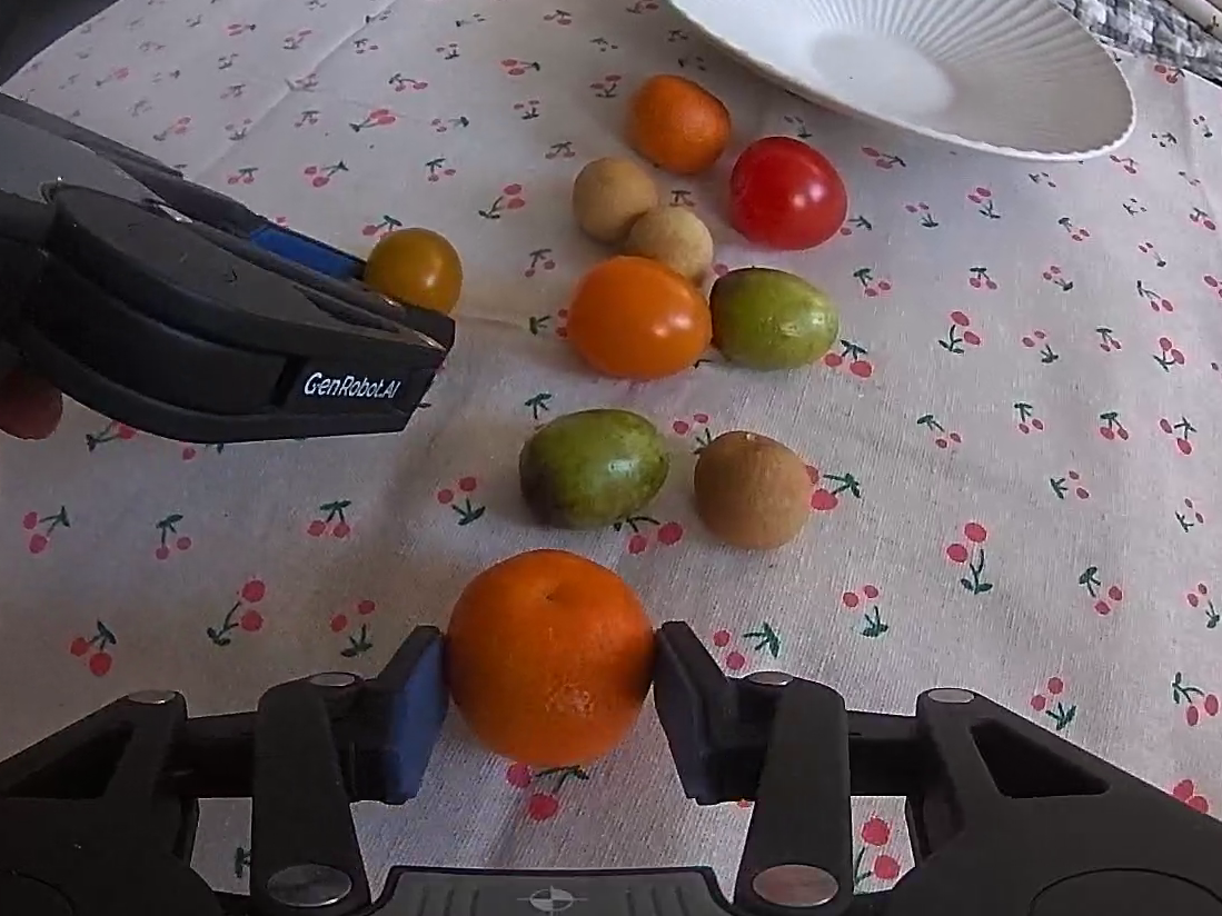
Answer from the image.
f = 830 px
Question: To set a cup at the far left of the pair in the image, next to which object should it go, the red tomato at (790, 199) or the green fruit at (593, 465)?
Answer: The green fruit

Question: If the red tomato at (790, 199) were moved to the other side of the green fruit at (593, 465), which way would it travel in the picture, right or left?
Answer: Left

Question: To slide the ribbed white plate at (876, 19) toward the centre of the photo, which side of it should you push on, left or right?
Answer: Right

